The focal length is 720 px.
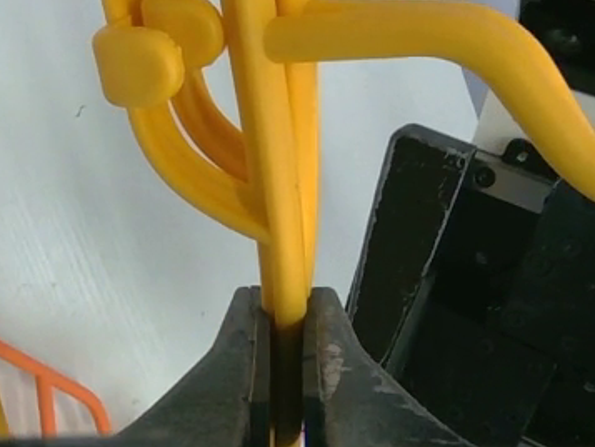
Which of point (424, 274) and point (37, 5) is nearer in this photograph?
point (424, 274)

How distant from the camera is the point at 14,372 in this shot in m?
0.334

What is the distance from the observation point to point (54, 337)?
0.356m

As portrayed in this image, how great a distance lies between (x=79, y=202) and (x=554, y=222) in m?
0.268

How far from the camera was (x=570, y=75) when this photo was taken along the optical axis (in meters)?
0.180

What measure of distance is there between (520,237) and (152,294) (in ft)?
0.859

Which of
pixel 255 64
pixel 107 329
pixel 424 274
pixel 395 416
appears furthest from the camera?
pixel 107 329

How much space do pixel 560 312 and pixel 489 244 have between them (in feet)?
0.083

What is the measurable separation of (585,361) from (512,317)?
0.84 inches

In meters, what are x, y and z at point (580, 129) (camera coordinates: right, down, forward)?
(0.041, -0.014, 0.104)

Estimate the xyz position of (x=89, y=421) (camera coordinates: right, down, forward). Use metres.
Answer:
(-0.104, 0.099, 0.363)

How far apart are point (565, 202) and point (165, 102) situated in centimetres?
11.0

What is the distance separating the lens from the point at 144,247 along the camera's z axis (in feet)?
1.342

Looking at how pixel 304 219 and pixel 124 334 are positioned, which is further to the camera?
pixel 124 334

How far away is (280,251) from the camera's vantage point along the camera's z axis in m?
0.116

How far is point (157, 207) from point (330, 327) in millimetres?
320

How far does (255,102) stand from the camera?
107mm

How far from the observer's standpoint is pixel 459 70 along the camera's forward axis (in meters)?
0.788

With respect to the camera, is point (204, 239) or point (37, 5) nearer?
point (37, 5)

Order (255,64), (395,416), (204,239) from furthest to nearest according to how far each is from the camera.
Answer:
1. (204,239)
2. (255,64)
3. (395,416)

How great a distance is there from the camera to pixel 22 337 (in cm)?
34.3

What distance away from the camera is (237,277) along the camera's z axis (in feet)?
1.519

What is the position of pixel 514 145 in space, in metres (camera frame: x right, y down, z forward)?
(0.059, -0.021, 0.195)
